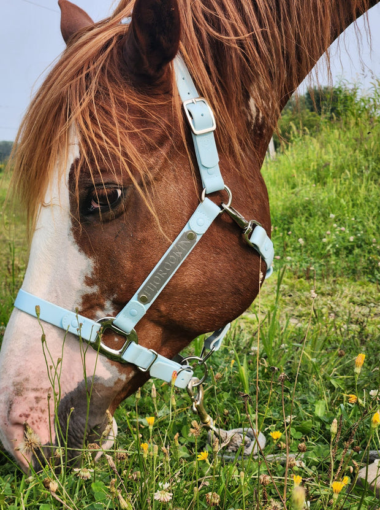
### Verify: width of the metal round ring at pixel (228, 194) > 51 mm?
no

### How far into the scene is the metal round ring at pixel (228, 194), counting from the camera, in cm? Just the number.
81.3

